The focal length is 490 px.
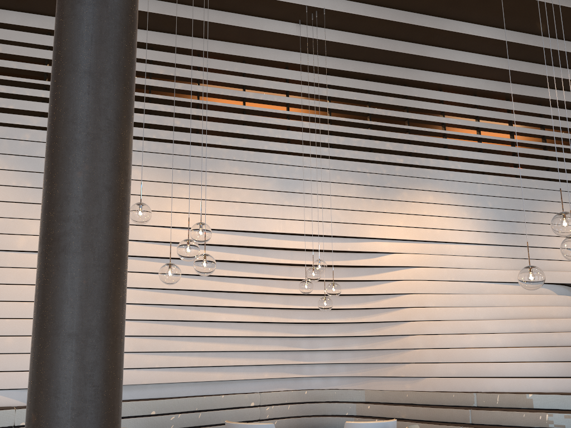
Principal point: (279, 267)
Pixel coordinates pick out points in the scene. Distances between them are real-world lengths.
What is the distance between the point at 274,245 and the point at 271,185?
77 cm

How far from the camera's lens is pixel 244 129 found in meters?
6.22

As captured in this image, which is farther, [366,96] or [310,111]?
[310,111]

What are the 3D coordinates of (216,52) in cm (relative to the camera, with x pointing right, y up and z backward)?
(-81, 276, -632)

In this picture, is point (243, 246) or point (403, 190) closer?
point (243, 246)

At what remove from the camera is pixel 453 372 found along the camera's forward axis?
6189 mm

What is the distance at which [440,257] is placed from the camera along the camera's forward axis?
6.68 metres

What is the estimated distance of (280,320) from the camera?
6376 mm

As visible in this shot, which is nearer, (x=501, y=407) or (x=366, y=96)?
(x=501, y=407)

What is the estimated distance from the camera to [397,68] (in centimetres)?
697

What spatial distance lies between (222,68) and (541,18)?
4.31 metres

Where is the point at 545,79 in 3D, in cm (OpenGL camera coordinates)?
(399, 282, -740)

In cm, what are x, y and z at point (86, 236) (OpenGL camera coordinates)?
(-81, 13, -205)

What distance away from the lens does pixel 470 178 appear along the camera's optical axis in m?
7.04

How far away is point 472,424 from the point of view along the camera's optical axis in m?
5.76

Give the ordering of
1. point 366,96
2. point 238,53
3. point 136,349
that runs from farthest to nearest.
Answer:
1. point 366,96
2. point 238,53
3. point 136,349

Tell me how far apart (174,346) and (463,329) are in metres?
3.67

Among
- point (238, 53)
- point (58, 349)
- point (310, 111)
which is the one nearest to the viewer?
point (58, 349)

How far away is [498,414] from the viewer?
5607 millimetres

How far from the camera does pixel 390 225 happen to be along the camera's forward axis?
6.59m

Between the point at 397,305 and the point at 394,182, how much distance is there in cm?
167

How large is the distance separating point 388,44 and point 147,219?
465 cm

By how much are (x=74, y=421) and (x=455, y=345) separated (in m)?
5.35
